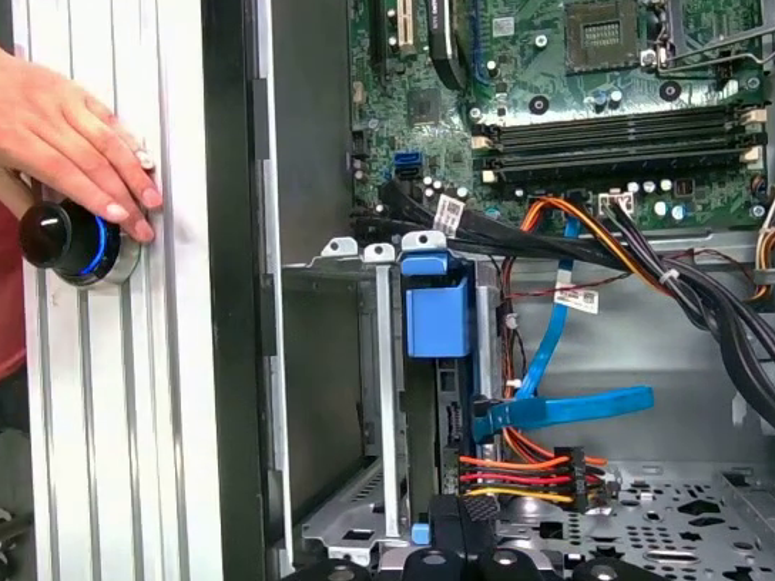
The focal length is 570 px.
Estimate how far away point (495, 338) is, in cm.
25.0
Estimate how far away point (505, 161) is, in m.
0.34
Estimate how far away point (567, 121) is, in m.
0.33
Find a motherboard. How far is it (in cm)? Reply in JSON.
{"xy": [516, 79], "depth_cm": 34.6}
